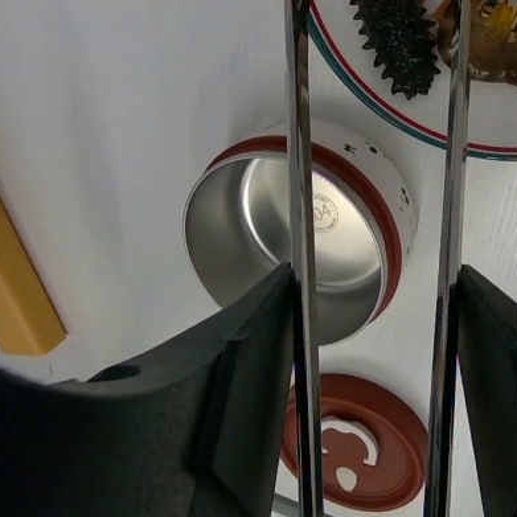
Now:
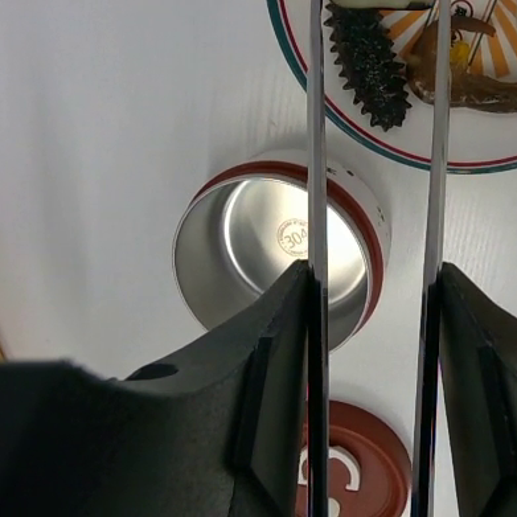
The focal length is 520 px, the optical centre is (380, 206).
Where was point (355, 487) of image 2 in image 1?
[372, 462]
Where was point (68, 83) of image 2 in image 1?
[87, 38]
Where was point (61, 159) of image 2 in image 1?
[86, 116]
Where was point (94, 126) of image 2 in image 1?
[115, 84]
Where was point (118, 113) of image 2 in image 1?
[137, 71]
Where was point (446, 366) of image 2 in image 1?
on the gripper
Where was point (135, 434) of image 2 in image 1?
on the gripper
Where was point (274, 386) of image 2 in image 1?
on the gripper
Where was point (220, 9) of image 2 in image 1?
out of view
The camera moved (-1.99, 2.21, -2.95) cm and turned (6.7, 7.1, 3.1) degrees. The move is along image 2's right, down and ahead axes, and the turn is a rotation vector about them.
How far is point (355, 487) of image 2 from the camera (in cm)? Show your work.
Match in image 1: (372, 462)
Lens distortion: small
With the camera's turn undone = (372, 462) rotated by (-6.7, -7.1, -3.1) degrees = (321, 547)
Shift in y = 547 − 487 = 60 px
Pixels from centre = 547 − 206 = 341 px
Depth = (focal length × move down − pixels from centre × move ahead) / shift = (520 × 2.21 − 341 × (-2.95)) / 60 = (1149.2 − (-1005.95)) / 60 = 2155.15 / 60 = 35.9 cm
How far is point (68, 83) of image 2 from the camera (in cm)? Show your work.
Match in image 1: (87, 38)
Lens distortion: small
With the camera's turn undone = (87, 38) rotated by (-6.7, -7.1, -3.1) degrees = (-2, 111)
Shift in x = -2 − 68 = -70 px
Pixels from centre = -2 − 380 = -382 px
Depth = (focal length × move right − pixels from centre × move ahead) / shift = (520 × (-1.99) − (-382) × (-2.95)) / (-70) = (-1034.8 − 1126.9) / (-70) = -2161.7 / (-70) = 30.9 cm
